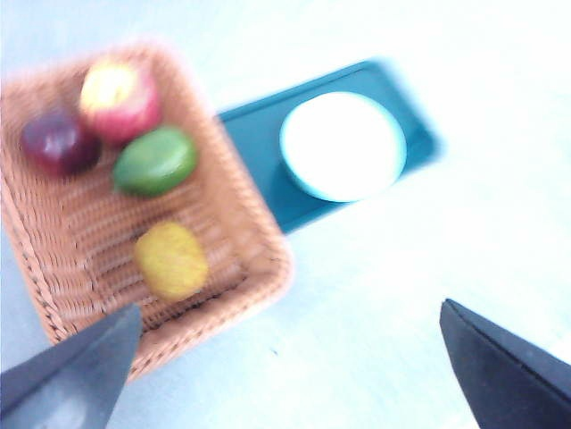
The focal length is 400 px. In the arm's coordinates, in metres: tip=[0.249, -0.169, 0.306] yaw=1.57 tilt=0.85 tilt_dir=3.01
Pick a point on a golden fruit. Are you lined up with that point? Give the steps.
Golden fruit: at (171, 259)
Where the gripper would land if lowered vertically: (249, 389)
Gap right in the image: about -0.074 m
Gap up in the image: about 0.096 m
Image right, in the arm's axes = (cos(yaw), sin(yaw)) = (cos(1.57), sin(1.57)) = (0.001, 1.000)
Image up, in the arm's axes = (-sin(yaw), cos(yaw)) = (-1.000, 0.001)
Move = gap right * image right + gap up * image up = -0.074 * (0.001, 1.000) + 0.096 * (-1.000, 0.001) = (-0.096, -0.074) m
Goal = tip + move = (0.249, -0.169) + (-0.096, -0.074) = (0.153, -0.243) m
Length of the move = sqrt((-0.096)^2 + (-0.074)^2) = 0.121 m
Lined up (within 0.02 m)? 0.121 >= 0.02, so no
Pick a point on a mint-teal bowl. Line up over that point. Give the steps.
Mint-teal bowl: at (343, 146)
Where the gripper would land if lowered vertically: (249, 389)
Gap right in the image: about 0.091 m
Gap up in the image: about 0.246 m
Image right, in the arm's axes = (cos(yaw), sin(yaw)) = (cos(1.57), sin(1.57)) = (0.001, 1.000)
Image up, in the arm's axes = (-sin(yaw), cos(yaw)) = (-1.000, 0.001)
Move = gap right * image right + gap up * image up = 0.091 * (0.001, 1.000) + 0.246 * (-1.000, 0.001) = (-0.246, 0.091) m
Goal = tip + move = (0.249, -0.169) + (-0.246, 0.091) = (0.003, -0.078) m
Length of the move = sqrt((-0.246)^2 + 0.091^2) = 0.262 m
Lined up to begin with (within 0.02 m)? 0.262 >= 0.02, so no
